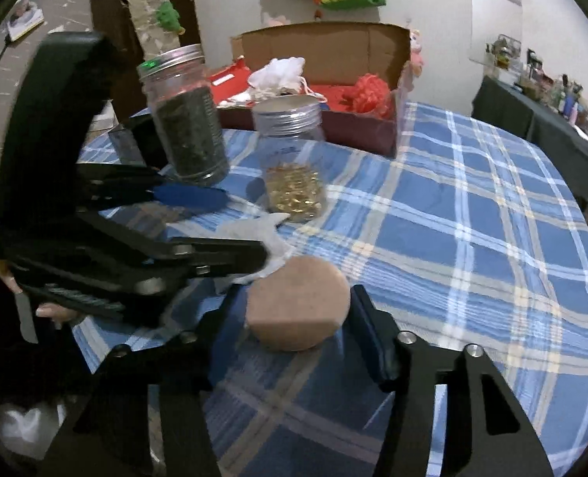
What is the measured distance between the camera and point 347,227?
0.519 feet

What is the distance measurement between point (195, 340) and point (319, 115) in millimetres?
128

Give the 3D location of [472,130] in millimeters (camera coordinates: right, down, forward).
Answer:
(272, -162, 265)

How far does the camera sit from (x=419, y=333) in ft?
0.34

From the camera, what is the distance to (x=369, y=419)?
0.08 meters

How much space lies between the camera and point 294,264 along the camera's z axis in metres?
0.13

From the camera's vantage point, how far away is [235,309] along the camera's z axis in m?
0.10

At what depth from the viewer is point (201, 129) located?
173mm

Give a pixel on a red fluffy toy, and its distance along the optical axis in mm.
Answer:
(370, 91), 232 mm

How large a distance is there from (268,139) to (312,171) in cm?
3.4

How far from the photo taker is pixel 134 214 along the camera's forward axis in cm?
19.6

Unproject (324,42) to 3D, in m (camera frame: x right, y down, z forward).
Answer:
(0.058, -0.368, 0.341)

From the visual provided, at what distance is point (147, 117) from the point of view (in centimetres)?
20.9

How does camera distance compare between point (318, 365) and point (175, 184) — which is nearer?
point (318, 365)

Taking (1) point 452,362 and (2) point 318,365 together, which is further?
(2) point 318,365

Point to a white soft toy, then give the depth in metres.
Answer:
(278, 76), 0.312 metres

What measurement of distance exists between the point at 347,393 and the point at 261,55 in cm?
57.1

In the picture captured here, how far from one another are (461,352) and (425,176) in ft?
0.55

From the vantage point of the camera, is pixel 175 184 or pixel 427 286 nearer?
pixel 427 286

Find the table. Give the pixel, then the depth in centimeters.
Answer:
(473,222), 14.7 centimeters

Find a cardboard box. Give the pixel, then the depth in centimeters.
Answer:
(391, 132), 19.1 centimeters
